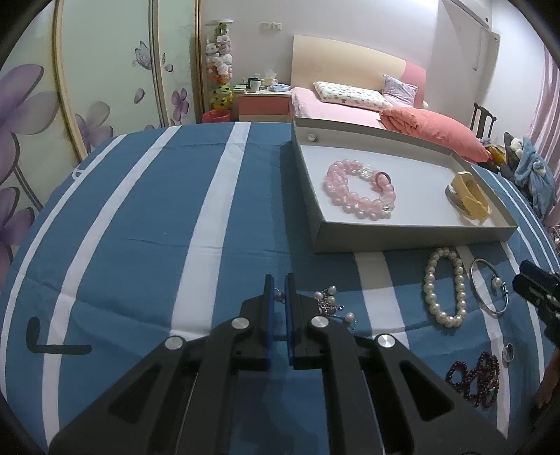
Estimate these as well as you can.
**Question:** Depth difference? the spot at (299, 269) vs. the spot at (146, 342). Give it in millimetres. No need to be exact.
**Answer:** 48 mm

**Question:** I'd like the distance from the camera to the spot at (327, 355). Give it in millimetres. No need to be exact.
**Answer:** 59 mm

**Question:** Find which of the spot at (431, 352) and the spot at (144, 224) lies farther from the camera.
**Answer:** the spot at (144, 224)

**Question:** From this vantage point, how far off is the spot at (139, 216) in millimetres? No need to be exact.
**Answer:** 181 mm

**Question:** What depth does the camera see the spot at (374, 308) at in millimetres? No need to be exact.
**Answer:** 135 mm

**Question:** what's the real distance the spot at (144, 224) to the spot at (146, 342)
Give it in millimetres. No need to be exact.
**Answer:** 111 mm

